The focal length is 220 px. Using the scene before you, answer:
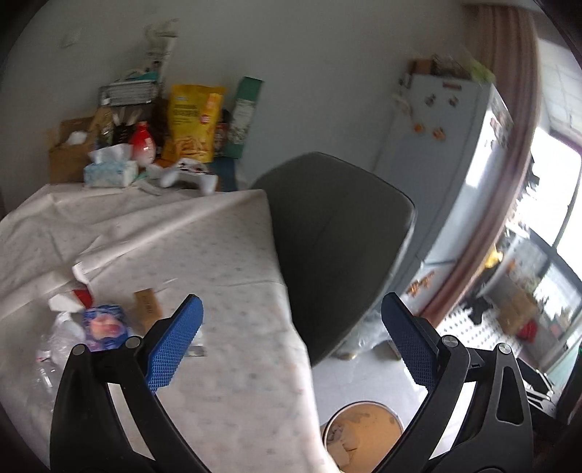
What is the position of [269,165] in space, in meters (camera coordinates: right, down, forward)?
(-0.099, -0.318, 1.014)

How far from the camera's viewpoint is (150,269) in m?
0.273

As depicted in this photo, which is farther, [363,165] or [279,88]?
[363,165]

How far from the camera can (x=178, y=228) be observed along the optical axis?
36.8 centimetres

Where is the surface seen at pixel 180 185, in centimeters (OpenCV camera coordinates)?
(-28.2, -12.3, 51.2)

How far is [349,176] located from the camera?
545 millimetres

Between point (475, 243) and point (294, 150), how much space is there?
1.095 meters

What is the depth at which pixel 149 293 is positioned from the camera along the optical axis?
208 mm

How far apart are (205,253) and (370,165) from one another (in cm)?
105.0

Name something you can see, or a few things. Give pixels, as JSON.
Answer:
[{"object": "waste bin", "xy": [364, 433]}, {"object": "crumpled wrappers", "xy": [91, 324]}]

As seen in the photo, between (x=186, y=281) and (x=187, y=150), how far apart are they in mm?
564

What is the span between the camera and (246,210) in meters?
0.501

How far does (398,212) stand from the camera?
415mm

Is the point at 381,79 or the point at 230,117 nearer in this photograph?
the point at 230,117

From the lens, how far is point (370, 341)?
92.1cm

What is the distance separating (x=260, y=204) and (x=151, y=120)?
647mm

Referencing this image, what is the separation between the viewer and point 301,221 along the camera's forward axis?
580 millimetres

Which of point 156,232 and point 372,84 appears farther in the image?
point 372,84
